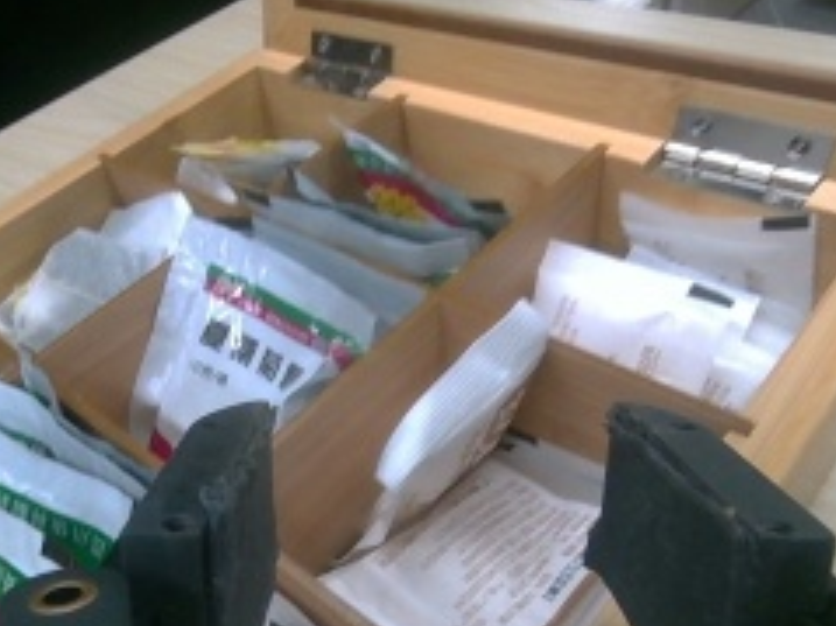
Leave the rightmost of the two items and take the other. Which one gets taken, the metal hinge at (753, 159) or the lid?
The lid

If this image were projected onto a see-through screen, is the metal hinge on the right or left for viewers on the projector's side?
Right

